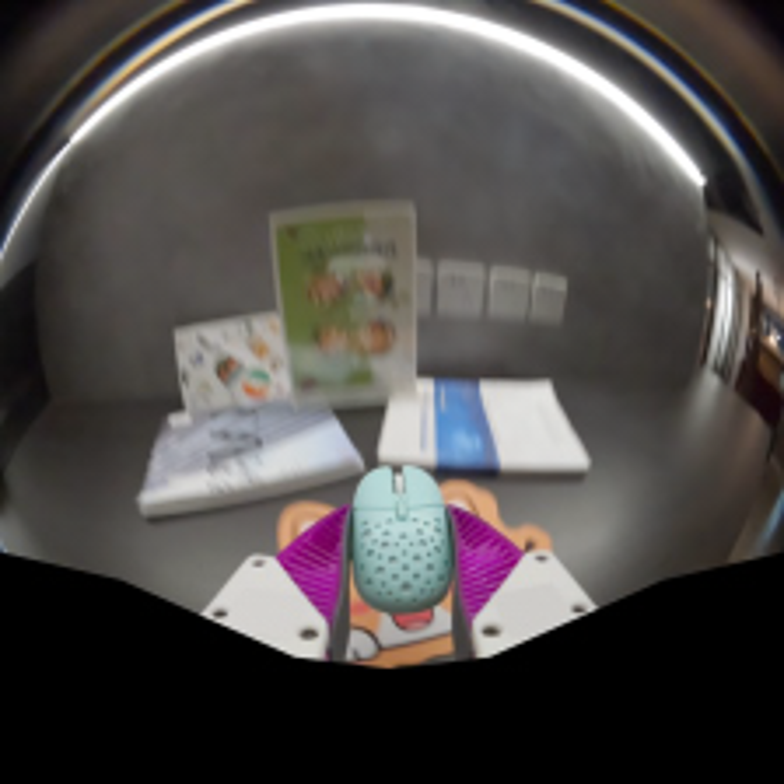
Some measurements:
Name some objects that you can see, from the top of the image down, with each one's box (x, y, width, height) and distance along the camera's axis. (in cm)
white wall socket: [438, 259, 48, 59], 52.9 cm
white wall socket: [416, 259, 18, 56], 51.0 cm
white wall socket: [486, 266, 46, 56], 54.9 cm
white wall socket: [532, 273, 35, 53], 55.4 cm
white patterned card: [175, 312, 115, 101], 48.9 cm
blue and white book: [378, 378, 214, 94], 43.9 cm
white paperback book: [136, 402, 228, 116], 36.7 cm
cartoon mouse pad: [276, 480, 277, 188], 18.2 cm

